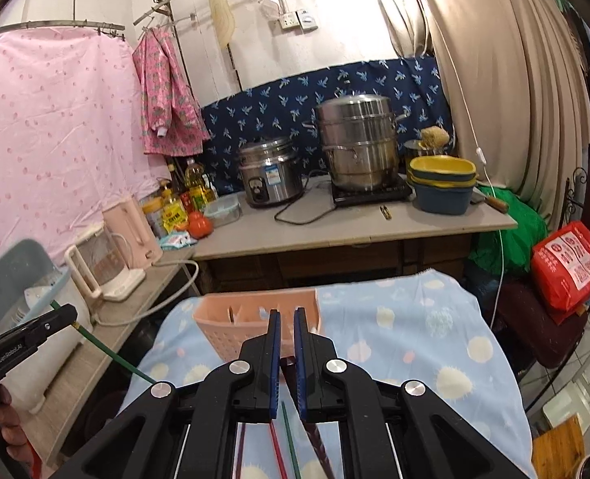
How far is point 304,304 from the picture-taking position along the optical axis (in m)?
0.361

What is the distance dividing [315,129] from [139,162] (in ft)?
2.830

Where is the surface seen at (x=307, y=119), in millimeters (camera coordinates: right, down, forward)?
(60, -557, 1081)

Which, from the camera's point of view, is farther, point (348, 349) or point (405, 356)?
point (348, 349)

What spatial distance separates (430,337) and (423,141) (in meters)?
0.770

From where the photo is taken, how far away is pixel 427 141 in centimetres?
81.9

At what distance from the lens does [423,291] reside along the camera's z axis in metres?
0.458

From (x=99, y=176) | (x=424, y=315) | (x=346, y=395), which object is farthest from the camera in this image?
(x=99, y=176)

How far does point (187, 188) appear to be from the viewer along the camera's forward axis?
1098 mm

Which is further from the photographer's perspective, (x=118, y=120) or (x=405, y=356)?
(x=118, y=120)

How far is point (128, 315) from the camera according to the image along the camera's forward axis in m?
0.528

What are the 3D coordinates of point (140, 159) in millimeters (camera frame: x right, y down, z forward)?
(-747, -402, 1028)

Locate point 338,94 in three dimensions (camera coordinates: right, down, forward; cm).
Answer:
(19.9, -65.1, 99.5)

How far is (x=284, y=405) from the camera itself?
33.0 cm

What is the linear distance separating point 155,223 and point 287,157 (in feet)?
2.010

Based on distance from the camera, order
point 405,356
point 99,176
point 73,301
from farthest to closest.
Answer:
point 99,176 → point 73,301 → point 405,356

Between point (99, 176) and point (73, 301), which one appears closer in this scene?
point (73, 301)

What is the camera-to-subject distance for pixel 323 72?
953mm

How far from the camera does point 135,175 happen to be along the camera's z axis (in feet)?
3.334

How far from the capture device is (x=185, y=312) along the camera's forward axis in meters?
0.576

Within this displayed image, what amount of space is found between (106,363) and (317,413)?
1.925 feet

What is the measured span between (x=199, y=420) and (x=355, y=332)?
1.372 ft

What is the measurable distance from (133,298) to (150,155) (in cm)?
79.7
